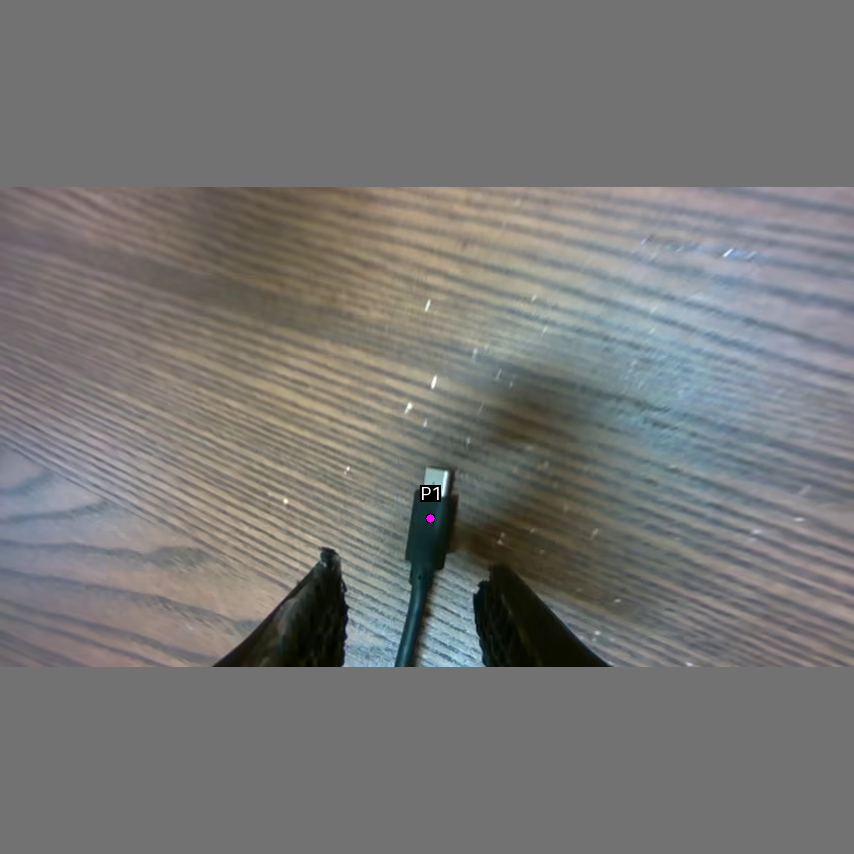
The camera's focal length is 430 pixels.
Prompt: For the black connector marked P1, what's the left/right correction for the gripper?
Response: right 0.2 centimetres

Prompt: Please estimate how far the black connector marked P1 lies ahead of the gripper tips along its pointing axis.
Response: 2.8 centimetres

